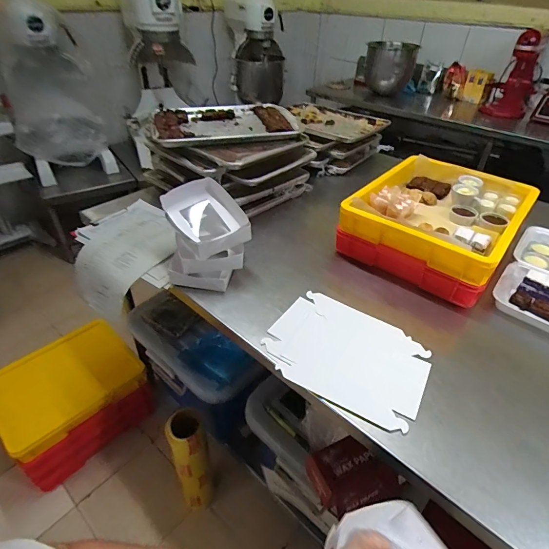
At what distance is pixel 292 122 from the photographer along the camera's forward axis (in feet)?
3.874

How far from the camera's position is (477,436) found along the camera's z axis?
0.564 m

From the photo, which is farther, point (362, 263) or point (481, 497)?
point (362, 263)

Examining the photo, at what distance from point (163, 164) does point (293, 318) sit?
0.735 metres

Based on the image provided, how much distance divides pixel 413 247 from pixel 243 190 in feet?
1.636

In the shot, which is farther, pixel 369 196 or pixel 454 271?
pixel 369 196

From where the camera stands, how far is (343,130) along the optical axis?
4.643ft

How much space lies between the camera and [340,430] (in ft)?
2.755

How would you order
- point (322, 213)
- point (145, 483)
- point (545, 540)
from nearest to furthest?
point (545, 540) < point (322, 213) < point (145, 483)

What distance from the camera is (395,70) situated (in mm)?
2360

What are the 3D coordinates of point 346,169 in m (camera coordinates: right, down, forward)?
(0.270, -0.395, 1.343)

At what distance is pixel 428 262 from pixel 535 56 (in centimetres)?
200.7

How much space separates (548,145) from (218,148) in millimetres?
2066

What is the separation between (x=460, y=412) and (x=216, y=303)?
0.497 meters

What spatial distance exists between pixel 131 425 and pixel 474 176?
4.872ft

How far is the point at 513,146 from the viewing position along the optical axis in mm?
2230

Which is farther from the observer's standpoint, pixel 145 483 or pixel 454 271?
pixel 145 483

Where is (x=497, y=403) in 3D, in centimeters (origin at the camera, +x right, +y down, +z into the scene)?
(38.0, 22.0, 60.9)

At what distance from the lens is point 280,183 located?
3.637 ft

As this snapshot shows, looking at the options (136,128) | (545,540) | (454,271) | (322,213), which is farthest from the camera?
(136,128)

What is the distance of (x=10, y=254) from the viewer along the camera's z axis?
6.372ft

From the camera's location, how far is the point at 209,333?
3.485 feet

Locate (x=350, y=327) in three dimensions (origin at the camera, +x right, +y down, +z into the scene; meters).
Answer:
(0.154, 0.108, 0.727)
